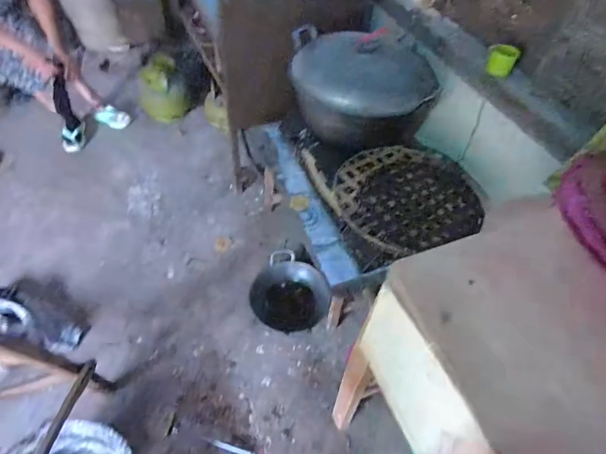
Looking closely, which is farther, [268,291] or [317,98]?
[268,291]

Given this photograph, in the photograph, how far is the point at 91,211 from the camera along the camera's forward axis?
1931mm

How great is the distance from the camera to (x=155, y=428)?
4.360 ft

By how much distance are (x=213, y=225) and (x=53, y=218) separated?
732 millimetres

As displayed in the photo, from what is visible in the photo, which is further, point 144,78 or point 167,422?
point 144,78

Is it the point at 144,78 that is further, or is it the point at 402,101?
the point at 144,78

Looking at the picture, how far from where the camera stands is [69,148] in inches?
87.42

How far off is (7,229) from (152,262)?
27.09 inches

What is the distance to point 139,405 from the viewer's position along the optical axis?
4.468ft

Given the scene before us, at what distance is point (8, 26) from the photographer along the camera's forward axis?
1671 mm

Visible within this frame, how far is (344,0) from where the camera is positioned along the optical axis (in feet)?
5.00

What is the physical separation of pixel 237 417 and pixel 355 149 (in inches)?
39.21

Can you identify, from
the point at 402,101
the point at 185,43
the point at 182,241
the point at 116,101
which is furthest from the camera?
the point at 116,101

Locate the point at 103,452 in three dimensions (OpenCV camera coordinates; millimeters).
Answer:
(-595, 677, 1229)

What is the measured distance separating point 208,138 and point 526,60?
1700mm

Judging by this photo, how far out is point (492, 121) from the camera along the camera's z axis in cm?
123.9

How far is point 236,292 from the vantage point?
1.67 meters

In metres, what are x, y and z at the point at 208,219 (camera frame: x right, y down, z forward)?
(-0.437, -0.034, 1.868)

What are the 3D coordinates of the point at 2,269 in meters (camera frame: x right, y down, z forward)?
(-1.294, 0.182, 1.800)

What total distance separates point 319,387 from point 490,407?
0.96m

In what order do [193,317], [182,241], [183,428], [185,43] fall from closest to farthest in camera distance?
[183,428] → [193,317] → [182,241] → [185,43]

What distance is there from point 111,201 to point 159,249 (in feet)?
1.42

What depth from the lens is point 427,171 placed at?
1247 millimetres
